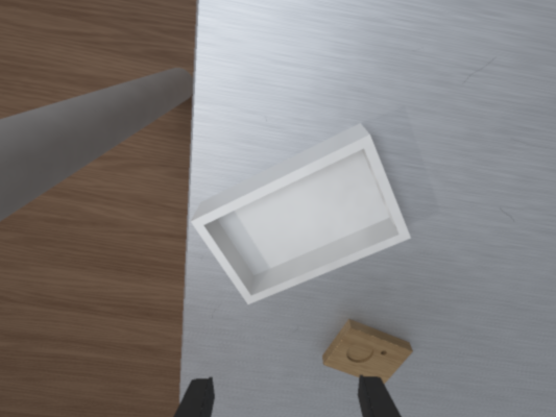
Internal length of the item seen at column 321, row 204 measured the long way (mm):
137 mm
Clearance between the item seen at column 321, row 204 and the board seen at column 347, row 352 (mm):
89 mm
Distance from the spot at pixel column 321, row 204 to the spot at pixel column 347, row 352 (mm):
176 mm
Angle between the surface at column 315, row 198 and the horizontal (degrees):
0 deg
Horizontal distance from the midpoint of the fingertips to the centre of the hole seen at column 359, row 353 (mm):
190 mm
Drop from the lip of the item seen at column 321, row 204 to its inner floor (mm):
32 mm
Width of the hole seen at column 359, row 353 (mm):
28 mm
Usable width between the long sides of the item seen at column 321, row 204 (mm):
78 mm
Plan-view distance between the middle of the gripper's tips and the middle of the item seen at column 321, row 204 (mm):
18 mm
